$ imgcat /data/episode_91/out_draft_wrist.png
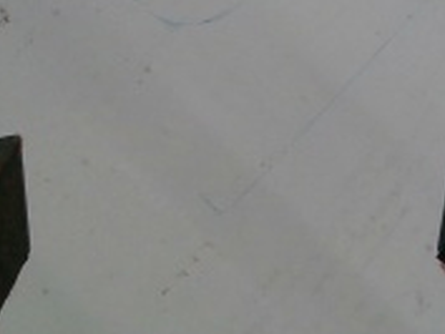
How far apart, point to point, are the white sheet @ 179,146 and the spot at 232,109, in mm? 35 millimeters.
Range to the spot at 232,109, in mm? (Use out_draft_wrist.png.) 293 millimeters.
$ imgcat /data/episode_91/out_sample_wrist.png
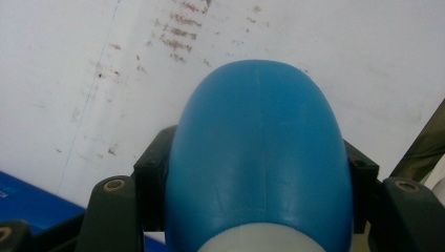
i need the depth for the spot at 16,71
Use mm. 217 millimeters.
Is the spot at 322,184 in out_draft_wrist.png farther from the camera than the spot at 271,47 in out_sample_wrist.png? Yes.
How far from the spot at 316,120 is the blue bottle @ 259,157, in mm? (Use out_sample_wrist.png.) 27 millimeters.
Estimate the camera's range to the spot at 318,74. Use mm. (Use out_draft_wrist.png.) 300 millimeters.
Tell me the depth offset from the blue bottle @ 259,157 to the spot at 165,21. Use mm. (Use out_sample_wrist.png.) 132 millimeters.
